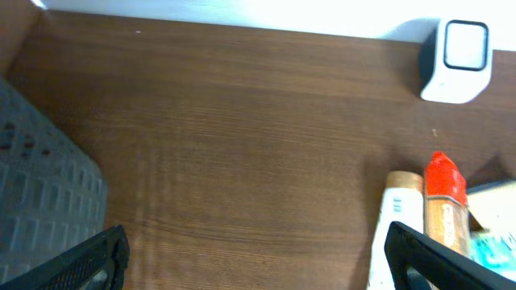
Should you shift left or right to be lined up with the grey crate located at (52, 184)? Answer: left
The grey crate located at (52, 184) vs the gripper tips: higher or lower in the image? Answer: higher
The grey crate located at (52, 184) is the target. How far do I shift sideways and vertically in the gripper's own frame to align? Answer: left by 216 mm, down by 83 mm
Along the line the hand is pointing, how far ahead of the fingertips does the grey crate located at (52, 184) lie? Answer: 154 mm
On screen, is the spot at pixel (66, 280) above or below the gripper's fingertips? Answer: below
